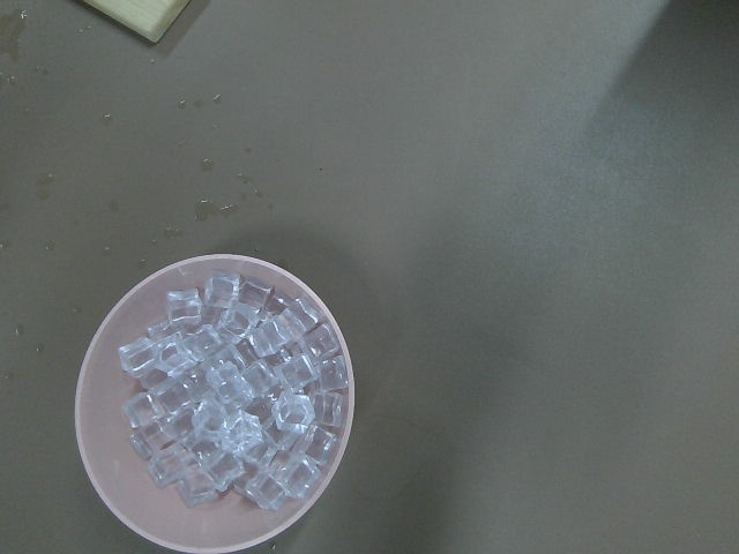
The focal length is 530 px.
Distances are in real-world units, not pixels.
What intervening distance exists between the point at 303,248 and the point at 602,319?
259 millimetres

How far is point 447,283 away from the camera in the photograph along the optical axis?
454 mm

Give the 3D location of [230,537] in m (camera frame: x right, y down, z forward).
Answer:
(-0.095, 0.177, 0.360)

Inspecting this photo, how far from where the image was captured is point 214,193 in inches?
19.73

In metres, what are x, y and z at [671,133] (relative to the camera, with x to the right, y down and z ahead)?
(0.257, -0.121, 0.455)

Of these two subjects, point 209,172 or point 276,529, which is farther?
point 209,172

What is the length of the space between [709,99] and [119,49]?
1.854ft

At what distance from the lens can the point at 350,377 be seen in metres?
0.353

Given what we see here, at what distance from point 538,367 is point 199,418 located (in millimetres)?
266

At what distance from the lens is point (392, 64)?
505 millimetres

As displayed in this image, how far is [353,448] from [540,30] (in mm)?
409

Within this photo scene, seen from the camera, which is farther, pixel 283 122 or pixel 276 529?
pixel 283 122

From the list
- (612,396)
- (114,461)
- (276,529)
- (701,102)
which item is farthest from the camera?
(701,102)

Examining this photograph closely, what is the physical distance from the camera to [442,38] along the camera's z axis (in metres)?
0.503

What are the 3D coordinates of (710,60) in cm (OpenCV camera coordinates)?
(29.7, -18.8, 46.4)

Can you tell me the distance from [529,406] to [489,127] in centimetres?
24.4

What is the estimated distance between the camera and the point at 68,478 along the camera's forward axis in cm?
46.1

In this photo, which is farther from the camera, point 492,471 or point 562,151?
point 562,151

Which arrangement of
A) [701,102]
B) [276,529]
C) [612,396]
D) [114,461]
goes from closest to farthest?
[276,529]
[114,461]
[612,396]
[701,102]

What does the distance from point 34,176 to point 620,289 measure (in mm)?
559

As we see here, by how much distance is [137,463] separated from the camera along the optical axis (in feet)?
1.309

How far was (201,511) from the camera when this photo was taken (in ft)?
1.285

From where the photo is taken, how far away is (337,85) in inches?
19.98
